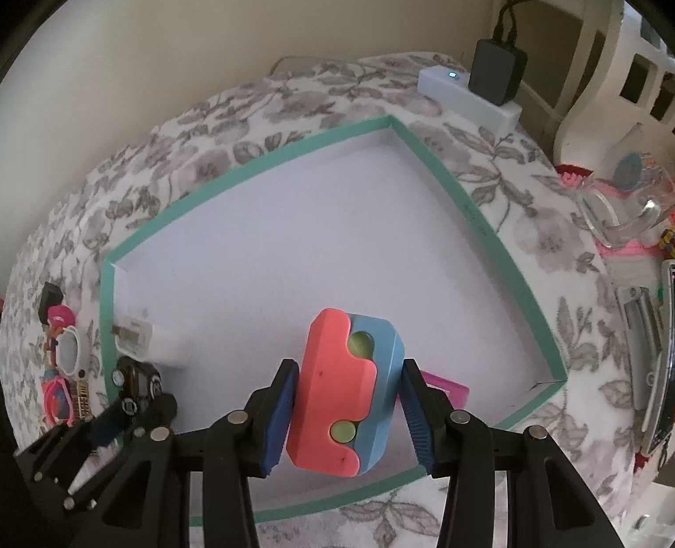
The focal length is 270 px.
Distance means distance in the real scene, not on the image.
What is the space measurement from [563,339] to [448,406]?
5.20 inches

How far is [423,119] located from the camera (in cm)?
23.3

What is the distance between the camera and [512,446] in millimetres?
58

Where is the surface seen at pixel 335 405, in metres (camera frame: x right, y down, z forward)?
(-0.001, 0.051, 0.096)

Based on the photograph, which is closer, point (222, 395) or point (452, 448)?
point (452, 448)

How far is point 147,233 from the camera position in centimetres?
19.6

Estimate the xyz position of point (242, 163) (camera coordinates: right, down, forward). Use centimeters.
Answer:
(-9.2, -10.9, 23.8)

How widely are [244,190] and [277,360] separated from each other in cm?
13.7

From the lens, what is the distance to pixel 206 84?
1.073 ft

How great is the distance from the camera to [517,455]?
0.055 m

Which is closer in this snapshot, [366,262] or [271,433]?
[271,433]

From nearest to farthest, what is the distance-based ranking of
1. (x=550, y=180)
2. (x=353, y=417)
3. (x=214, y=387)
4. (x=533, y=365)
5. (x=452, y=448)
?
(x=452, y=448) → (x=353, y=417) → (x=533, y=365) → (x=214, y=387) → (x=550, y=180)

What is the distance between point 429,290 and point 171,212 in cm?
20.9

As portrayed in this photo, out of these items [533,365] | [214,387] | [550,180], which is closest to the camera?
[533,365]

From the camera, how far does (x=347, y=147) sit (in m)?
0.210

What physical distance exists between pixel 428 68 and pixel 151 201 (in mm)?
346

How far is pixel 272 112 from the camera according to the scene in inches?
10.59

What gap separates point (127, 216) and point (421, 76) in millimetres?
373

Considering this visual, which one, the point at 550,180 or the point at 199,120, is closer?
the point at 550,180

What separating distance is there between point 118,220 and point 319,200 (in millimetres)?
261

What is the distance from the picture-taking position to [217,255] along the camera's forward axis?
195 mm

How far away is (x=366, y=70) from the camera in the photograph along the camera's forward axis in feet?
0.956

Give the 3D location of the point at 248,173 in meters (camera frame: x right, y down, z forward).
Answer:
(-0.071, -0.081, 0.199)
